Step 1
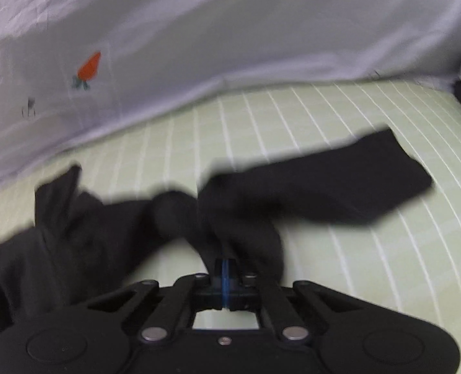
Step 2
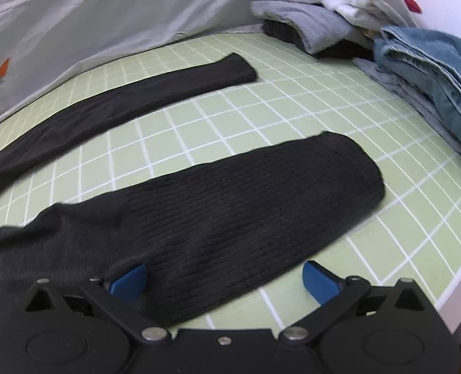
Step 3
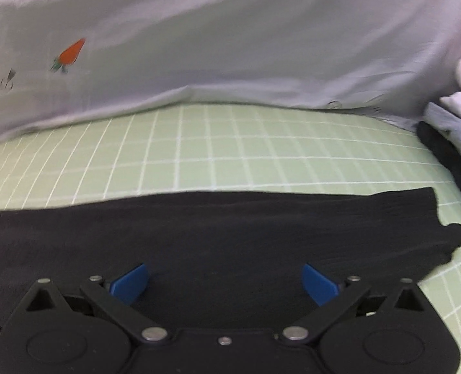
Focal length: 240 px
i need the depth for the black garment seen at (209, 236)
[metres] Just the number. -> 0.188
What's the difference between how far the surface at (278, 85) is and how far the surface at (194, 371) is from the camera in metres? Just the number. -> 0.327
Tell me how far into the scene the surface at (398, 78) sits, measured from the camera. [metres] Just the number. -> 0.325
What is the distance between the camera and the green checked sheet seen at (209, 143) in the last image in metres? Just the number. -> 0.294
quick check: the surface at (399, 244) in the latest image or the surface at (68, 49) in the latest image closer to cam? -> surface at (399, 244) in the latest image
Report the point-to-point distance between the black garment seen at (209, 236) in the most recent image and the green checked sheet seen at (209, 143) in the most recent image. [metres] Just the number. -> 0.141
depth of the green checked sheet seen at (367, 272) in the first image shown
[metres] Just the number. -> 0.152
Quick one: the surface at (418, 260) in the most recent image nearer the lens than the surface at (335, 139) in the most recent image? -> Yes.
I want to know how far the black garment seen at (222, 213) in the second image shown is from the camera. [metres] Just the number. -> 0.171
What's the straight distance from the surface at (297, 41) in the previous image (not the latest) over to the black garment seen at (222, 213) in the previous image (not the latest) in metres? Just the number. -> 0.440
